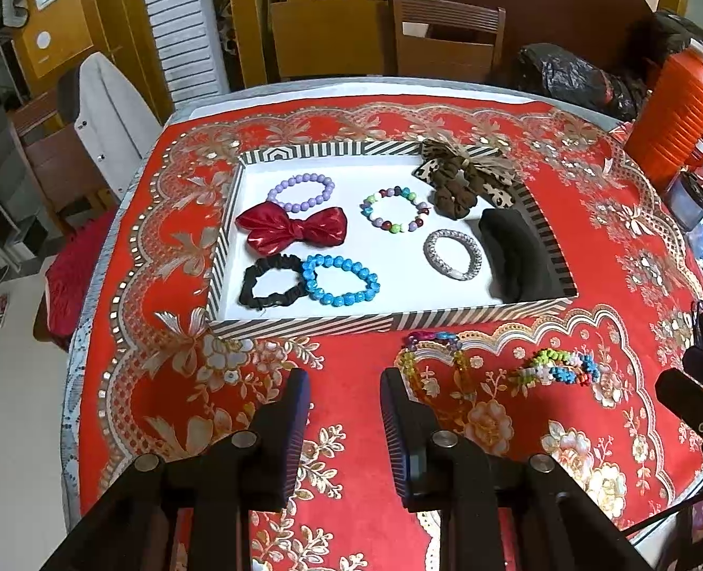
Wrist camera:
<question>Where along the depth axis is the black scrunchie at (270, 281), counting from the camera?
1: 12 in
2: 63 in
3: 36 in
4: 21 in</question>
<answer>1</answer>
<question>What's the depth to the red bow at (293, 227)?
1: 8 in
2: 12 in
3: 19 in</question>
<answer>2</answer>
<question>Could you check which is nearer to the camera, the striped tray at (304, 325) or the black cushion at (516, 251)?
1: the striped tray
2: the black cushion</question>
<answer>1</answer>
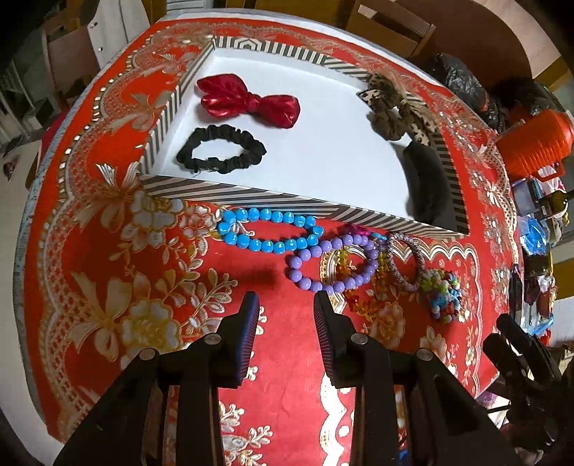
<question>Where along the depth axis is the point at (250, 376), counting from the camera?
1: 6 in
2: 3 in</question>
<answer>1</answer>
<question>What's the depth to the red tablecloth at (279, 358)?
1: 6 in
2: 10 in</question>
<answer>1</answer>
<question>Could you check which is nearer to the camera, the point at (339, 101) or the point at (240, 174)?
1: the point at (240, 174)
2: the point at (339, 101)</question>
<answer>1</answer>
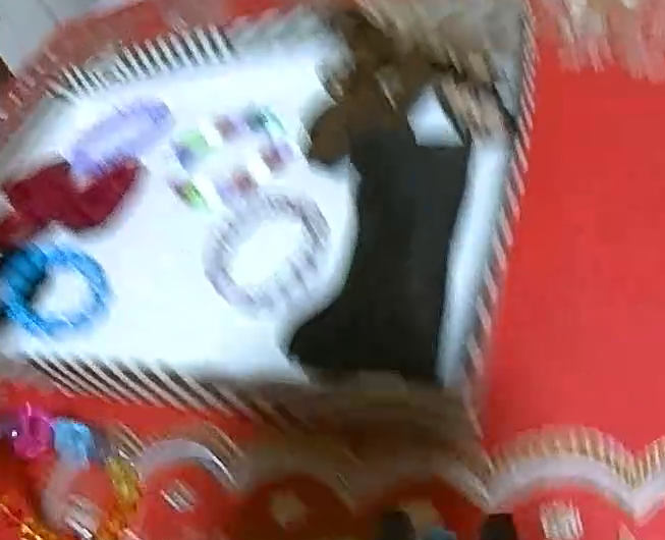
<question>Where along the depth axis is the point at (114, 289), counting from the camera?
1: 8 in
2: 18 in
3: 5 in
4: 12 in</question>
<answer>4</answer>
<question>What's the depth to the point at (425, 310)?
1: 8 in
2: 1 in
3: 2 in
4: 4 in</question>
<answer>1</answer>
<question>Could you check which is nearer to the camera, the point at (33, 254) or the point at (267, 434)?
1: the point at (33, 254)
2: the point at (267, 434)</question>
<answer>2</answer>
